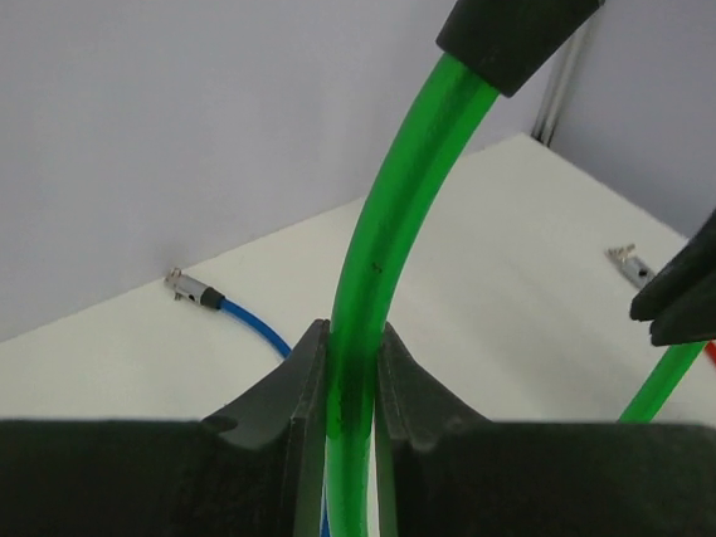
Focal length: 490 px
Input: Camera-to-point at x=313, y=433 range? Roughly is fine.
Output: approximately 8 centimetres
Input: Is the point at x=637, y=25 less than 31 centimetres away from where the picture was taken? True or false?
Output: false
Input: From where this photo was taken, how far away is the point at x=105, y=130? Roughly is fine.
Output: approximately 47 centimetres
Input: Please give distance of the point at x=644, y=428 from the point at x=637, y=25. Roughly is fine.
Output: approximately 83 centimetres
